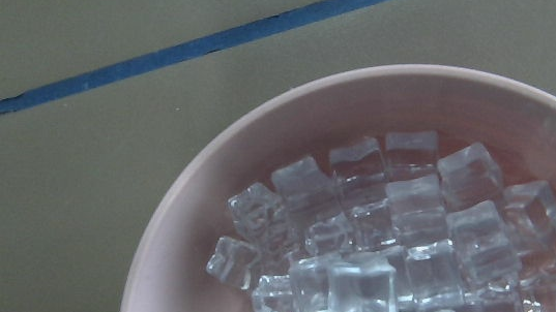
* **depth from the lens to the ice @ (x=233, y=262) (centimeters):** 21.4
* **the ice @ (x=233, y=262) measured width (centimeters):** 2.1
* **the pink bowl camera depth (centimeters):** 19.7
